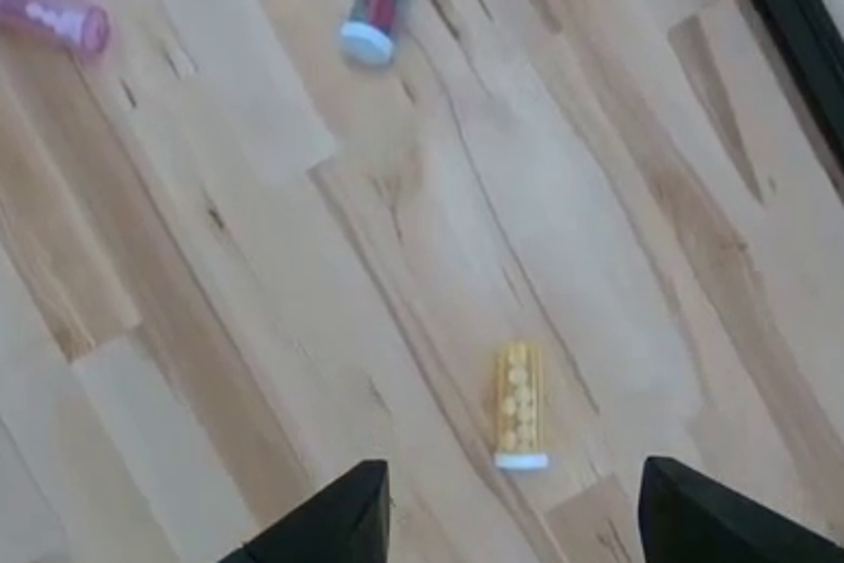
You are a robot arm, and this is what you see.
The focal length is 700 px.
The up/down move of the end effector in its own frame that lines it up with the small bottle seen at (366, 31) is 3.6 in up.
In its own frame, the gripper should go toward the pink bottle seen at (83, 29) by 7.6 in left and 3.7 in up.
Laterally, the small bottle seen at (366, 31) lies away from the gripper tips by 2.1 in left.
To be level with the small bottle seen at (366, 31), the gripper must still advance 10.8 in.
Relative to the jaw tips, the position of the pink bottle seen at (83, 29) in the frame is higher.
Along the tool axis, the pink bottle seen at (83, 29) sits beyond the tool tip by 11.2 in.
